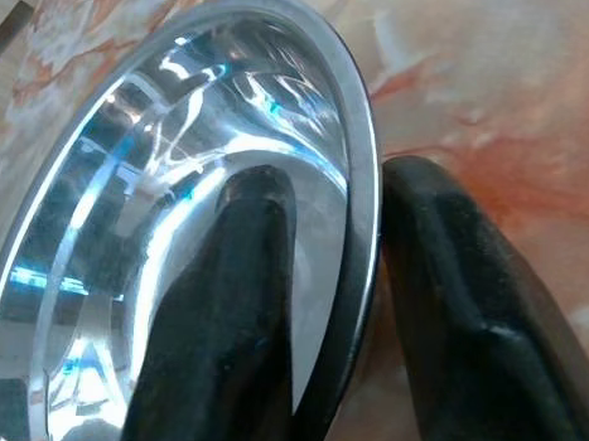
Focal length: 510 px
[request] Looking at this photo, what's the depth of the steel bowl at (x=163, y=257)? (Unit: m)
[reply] roughly 0.180 m
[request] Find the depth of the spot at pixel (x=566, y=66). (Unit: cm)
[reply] roughly 11.6 cm
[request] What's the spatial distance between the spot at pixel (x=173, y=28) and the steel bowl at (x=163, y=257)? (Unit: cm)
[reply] roughly 7.7 cm
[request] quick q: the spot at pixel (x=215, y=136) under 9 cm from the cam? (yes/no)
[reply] no
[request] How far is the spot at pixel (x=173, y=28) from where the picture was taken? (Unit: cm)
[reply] roughly 15.0 cm
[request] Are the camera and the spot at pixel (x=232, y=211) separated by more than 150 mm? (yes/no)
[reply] no
